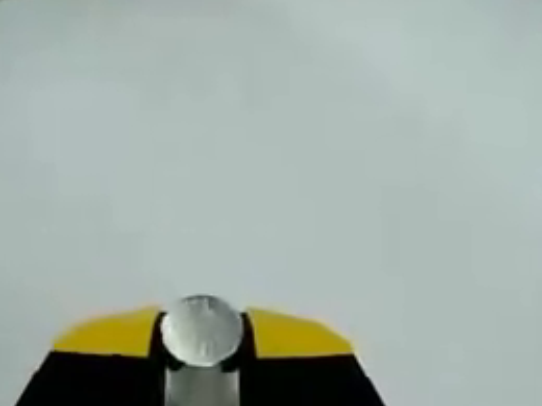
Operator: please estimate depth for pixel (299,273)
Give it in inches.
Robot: 7.7
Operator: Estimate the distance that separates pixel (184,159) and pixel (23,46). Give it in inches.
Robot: 7.5
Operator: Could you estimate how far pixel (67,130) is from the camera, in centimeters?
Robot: 23.7
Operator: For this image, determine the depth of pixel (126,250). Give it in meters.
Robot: 0.189
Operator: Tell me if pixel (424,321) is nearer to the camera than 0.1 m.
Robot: no
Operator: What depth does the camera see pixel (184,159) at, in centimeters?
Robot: 23.5
